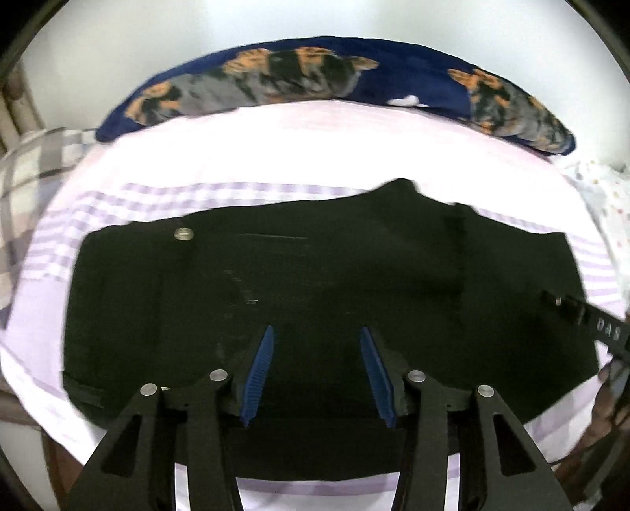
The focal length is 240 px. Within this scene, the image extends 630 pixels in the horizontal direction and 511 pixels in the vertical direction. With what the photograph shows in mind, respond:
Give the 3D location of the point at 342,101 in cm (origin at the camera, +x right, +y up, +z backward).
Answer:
(4.4, 28.0, -33.7)

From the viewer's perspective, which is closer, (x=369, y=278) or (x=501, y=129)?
(x=369, y=278)

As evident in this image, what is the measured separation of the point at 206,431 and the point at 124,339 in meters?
0.136

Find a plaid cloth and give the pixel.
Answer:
(24, 189)

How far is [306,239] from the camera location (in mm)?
187

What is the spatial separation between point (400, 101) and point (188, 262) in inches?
15.74

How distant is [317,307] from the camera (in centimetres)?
15.9

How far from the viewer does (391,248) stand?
0.182 meters

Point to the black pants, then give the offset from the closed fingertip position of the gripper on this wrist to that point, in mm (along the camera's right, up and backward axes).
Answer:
[315, 275], offset (0, 29, -42)

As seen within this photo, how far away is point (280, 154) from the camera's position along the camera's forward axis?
27.4cm

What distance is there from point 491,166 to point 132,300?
497 mm

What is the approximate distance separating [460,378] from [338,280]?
0.374 ft

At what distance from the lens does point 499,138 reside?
0.352 meters

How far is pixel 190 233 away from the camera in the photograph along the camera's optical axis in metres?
0.180

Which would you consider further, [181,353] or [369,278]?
[369,278]

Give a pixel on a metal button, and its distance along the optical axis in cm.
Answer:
(183, 234), 17.8 cm

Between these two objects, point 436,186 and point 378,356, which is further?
point 436,186

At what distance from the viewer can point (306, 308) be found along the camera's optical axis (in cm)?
15.9

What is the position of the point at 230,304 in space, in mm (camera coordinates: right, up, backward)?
(-58, -25, -157)

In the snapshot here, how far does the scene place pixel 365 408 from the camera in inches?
4.84
